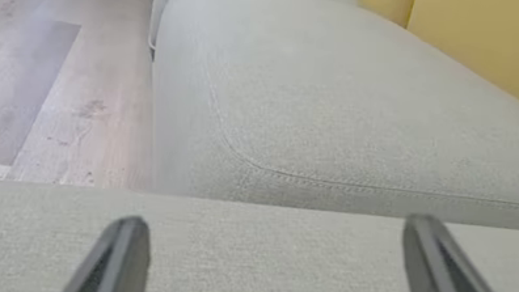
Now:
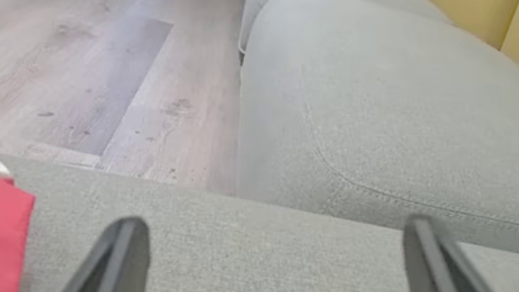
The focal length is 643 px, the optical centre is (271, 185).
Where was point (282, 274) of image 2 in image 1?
[178, 262]
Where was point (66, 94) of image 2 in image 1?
out of view
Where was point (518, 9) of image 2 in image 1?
out of view
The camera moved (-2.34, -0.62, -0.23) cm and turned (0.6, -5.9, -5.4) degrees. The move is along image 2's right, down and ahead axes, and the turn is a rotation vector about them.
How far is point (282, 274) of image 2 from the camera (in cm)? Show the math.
In image 1: (178, 262)
Lens distortion: small
Corrected for the turn = (178, 262) rotated by (-0.6, 5.9, 5.4) degrees = (238, 262)
Shift in x = 238 - 282 = -44 px
Pixels from centre = 238 - 271 = -33 px
Depth = (focal length * move right - pixels from centre * move ahead) / shift = (643 * (-2.34) - (-33) * (-0.23)) / (-44) = (-1504.62 - 7.59) / (-44) = -1512.21 / (-44) = 34.4 cm
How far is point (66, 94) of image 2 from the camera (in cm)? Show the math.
In image 1: out of view, so can't triangulate
Estimated depth ~ 147.4 cm
